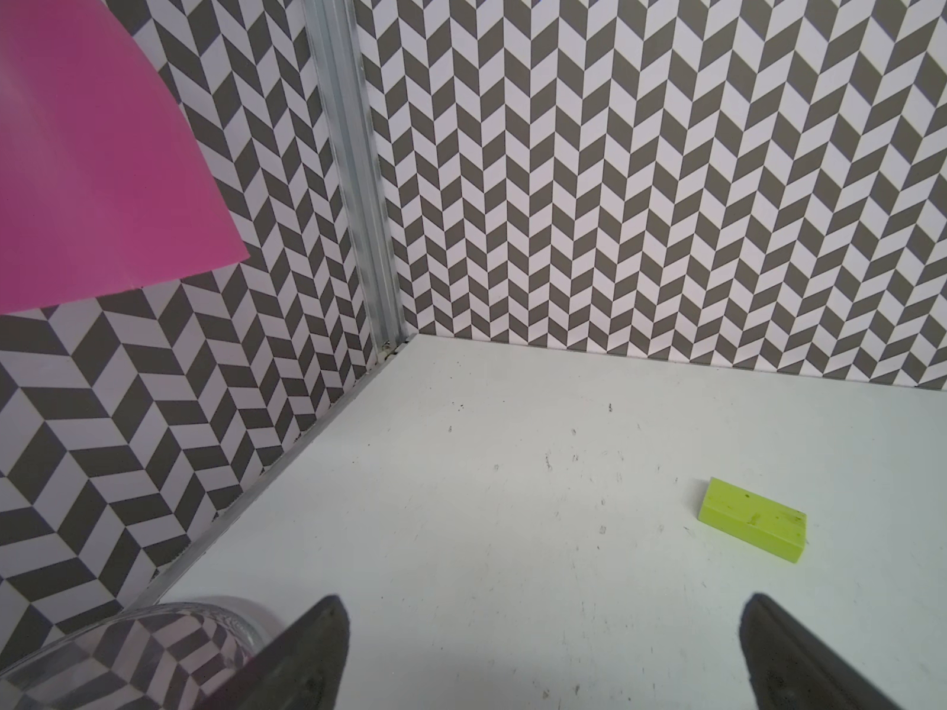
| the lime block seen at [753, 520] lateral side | Right. |
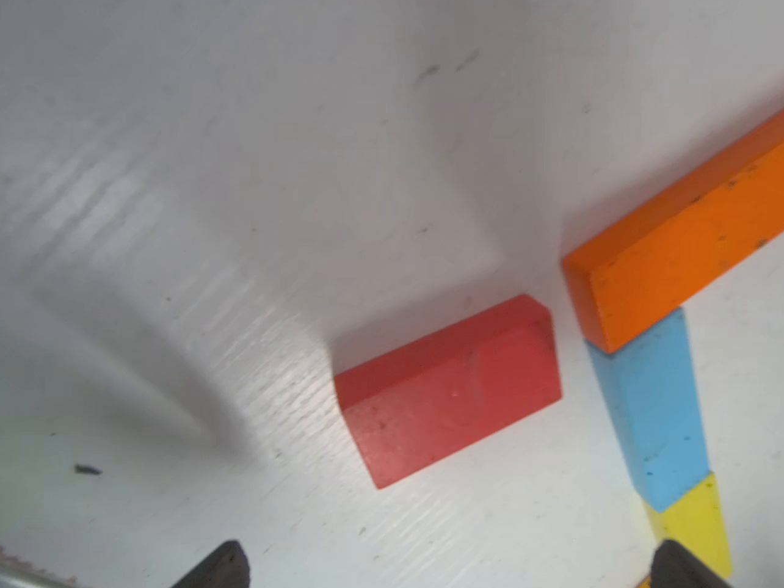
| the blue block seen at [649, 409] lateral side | Right. |
